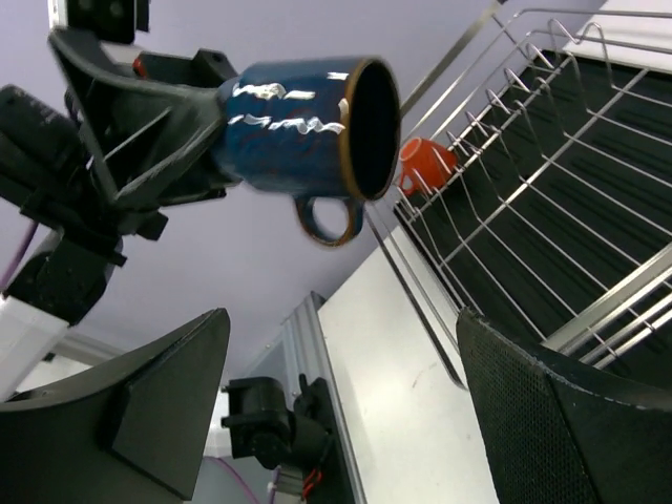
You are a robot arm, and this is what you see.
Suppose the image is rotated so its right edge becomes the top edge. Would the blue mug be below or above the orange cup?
below
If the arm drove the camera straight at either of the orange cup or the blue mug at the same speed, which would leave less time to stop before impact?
the blue mug
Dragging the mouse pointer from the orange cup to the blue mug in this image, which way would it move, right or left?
left
